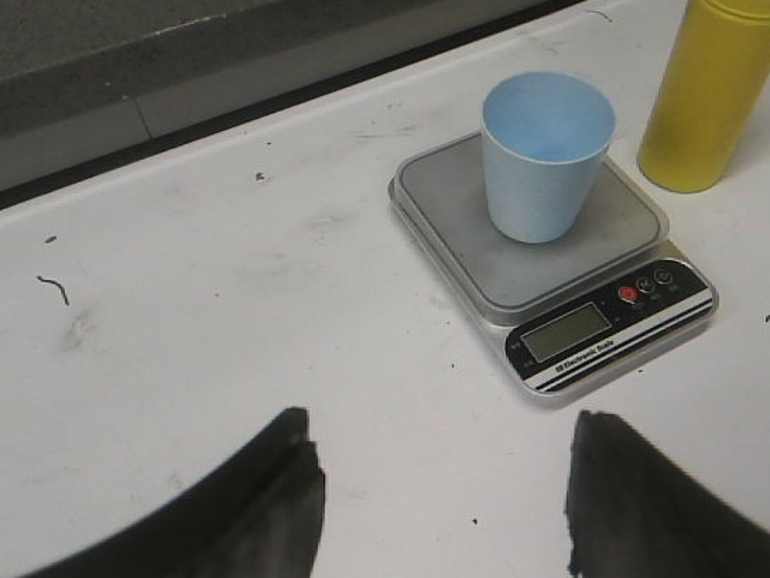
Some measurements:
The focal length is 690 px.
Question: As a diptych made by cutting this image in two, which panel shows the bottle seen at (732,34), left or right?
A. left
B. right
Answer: B

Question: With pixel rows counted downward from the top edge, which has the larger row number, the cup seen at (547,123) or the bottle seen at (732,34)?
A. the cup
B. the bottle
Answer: A

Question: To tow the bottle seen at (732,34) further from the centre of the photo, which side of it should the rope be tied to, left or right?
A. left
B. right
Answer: B

